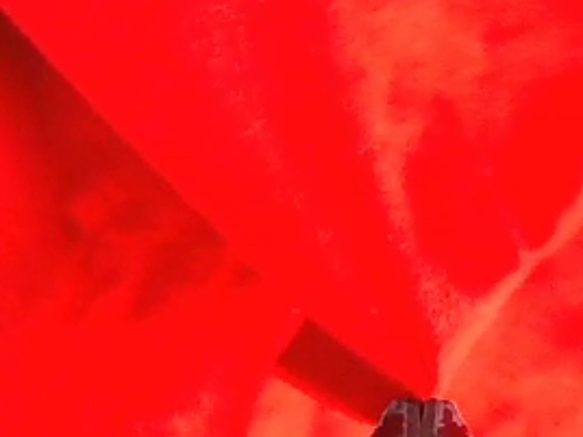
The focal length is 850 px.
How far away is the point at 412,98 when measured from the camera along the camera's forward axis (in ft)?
0.645

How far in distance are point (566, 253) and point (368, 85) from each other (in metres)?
0.081

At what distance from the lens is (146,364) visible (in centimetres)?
17.5

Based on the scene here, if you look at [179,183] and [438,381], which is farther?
[438,381]

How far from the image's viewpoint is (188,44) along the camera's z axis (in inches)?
6.38

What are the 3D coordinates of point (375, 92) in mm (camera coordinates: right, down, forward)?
(19, -27, 190)

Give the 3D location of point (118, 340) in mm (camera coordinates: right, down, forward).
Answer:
(-34, 24, 173)

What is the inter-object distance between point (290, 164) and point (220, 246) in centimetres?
2.2

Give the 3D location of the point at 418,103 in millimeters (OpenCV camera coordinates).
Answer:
(30, -26, 197)

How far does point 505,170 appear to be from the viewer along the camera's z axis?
0.208m

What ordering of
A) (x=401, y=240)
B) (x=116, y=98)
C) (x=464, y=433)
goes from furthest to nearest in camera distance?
(x=401, y=240) > (x=116, y=98) > (x=464, y=433)

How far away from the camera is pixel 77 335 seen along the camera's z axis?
170 mm

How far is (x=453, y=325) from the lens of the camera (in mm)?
201

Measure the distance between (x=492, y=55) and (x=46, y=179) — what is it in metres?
0.105

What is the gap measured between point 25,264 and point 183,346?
1.36 inches

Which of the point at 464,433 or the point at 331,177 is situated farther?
the point at 331,177

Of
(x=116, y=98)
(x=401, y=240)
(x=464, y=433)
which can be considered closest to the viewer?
(x=464, y=433)

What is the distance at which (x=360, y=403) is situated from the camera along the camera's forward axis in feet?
0.640

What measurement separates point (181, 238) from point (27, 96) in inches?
1.49

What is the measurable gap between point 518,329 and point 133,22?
0.130m

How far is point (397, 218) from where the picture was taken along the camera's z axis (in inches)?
7.60

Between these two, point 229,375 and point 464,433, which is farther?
point 229,375

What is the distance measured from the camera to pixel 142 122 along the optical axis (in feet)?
0.532
